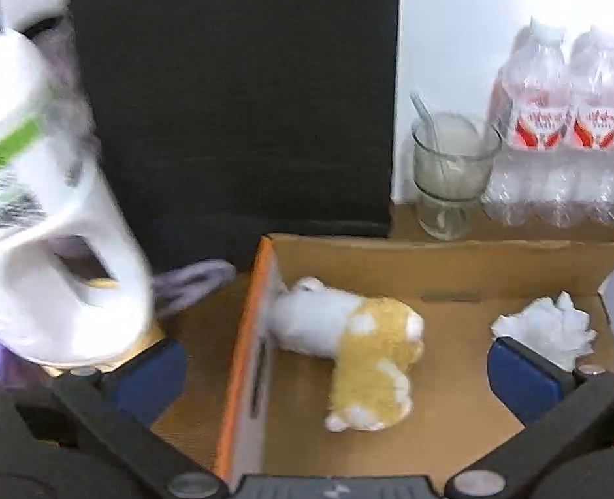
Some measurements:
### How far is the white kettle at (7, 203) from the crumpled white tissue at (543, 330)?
about 388 millimeters

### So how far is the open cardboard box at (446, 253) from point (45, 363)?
about 319 millimeters

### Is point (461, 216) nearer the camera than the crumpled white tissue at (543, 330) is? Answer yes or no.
no

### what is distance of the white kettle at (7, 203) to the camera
about 207 millimeters

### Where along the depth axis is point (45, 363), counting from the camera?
about 290 millimeters

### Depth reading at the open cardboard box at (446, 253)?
about 394 millimeters

